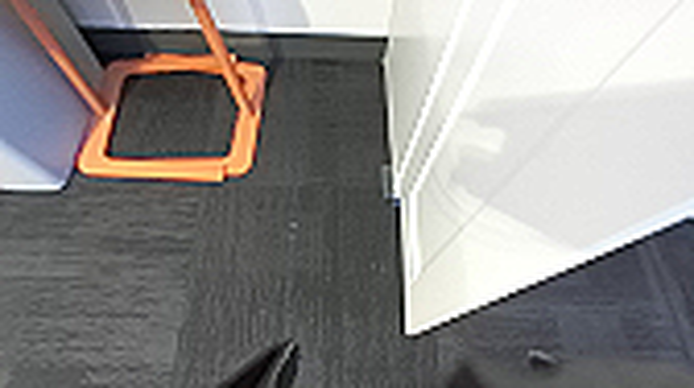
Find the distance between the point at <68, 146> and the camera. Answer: About 1.030 metres
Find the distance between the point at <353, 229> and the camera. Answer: About 1.024 metres
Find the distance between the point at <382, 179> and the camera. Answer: About 1.091 metres
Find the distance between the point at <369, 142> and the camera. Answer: About 1.145 metres
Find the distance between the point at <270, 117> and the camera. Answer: About 1.166 metres
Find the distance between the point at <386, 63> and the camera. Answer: About 1.248 metres
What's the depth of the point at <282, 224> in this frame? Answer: About 1.017 metres
